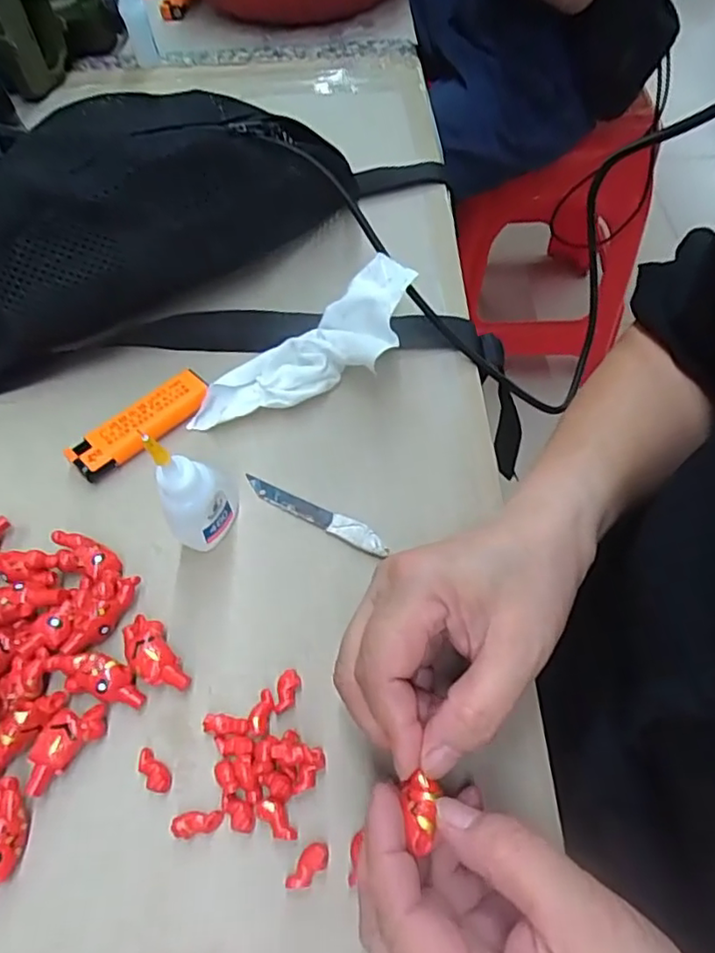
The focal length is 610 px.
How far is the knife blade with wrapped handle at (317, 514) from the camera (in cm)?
30.4
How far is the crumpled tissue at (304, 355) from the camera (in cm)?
33.8
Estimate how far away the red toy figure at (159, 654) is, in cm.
26.7
